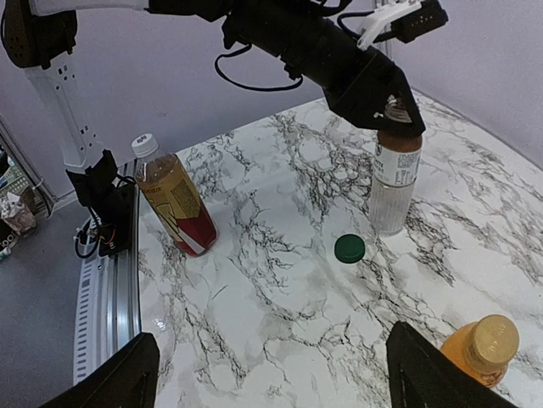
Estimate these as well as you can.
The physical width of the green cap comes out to 3.9 centimeters.
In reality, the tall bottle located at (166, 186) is 6.1 centimeters wide.
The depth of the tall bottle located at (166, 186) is 34.2 centimeters.
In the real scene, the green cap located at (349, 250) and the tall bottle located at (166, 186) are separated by 24.0 centimeters, point to point.
